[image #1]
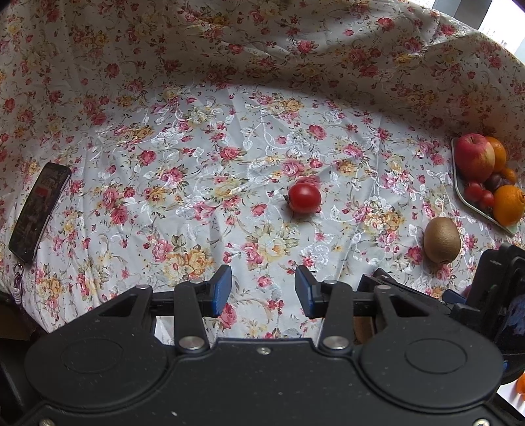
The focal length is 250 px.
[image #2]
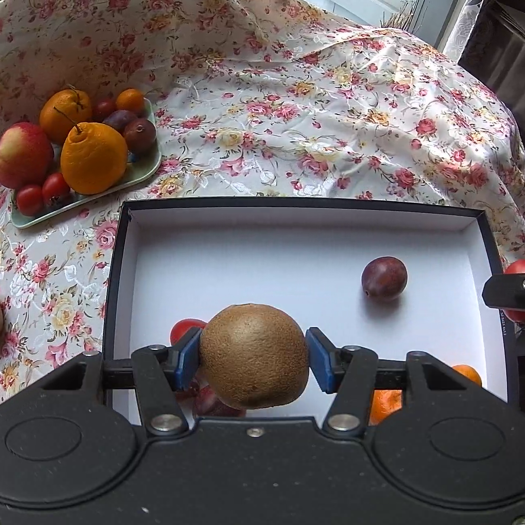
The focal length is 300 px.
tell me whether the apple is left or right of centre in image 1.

Right.

